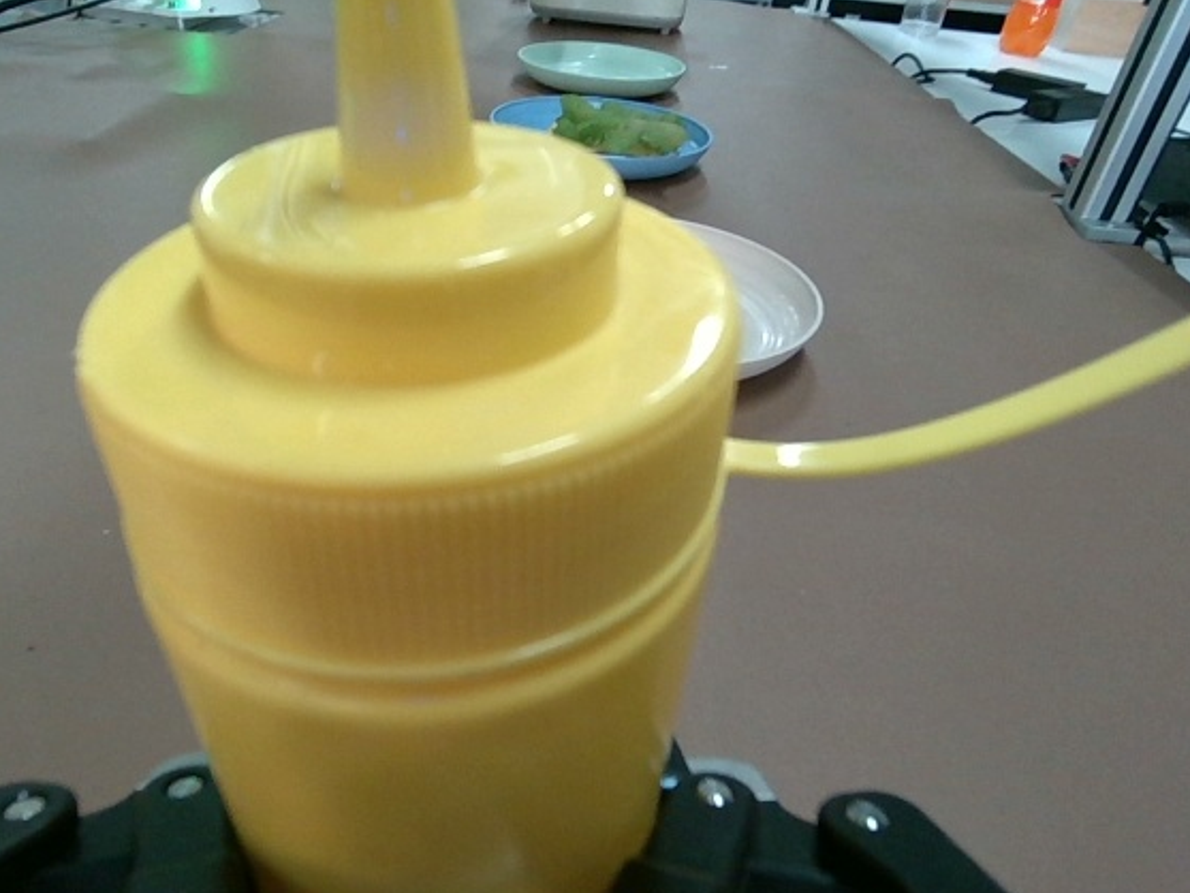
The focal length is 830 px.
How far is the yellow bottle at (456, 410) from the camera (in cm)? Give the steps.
True size ~ 5.2 cm
Endpoints: (88, 410), (729, 410)
Size in the image = 729 - 88 = 641 px
Distance = focal length * true size / size in the image = 830 * 5.2 / 641 = 6.7 cm
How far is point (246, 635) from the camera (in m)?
0.067
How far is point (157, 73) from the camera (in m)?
0.872
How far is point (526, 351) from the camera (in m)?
0.065
